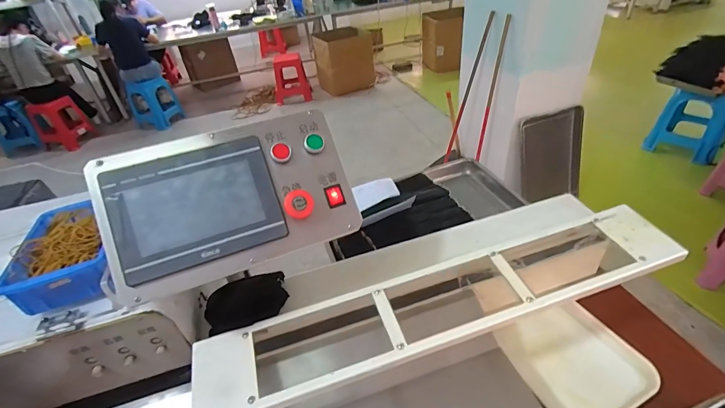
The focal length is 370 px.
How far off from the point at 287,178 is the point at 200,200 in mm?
118

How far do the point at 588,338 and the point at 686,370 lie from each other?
162 mm

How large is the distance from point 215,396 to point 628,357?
75.3 cm

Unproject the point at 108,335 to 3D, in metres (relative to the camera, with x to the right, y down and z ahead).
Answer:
(-0.358, 0.185, 0.514)

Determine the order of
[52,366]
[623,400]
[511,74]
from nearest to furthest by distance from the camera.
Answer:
1. [52,366]
2. [623,400]
3. [511,74]

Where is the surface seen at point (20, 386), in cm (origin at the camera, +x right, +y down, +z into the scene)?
(-50.1, 26.8, 53.6)

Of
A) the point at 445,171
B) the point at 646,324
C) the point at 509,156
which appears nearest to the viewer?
the point at 646,324

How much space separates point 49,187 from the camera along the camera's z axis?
78.84 inches

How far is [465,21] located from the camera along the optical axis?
2104 mm

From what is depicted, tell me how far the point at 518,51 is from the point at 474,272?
5.051ft

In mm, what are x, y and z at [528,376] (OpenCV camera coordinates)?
(324, 336, 713)

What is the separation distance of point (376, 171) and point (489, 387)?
6.421 feet

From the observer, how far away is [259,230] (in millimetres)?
489

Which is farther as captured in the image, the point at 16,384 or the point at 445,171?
the point at 445,171

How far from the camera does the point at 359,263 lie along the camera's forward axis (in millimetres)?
715

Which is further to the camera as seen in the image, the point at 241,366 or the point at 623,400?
the point at 623,400

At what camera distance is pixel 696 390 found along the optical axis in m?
0.655

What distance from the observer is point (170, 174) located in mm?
485

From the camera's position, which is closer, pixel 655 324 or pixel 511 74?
pixel 655 324

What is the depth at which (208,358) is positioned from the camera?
1.789 ft

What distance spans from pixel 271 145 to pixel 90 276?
306 mm

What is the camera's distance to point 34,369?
52.6cm

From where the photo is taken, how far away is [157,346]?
1.824ft
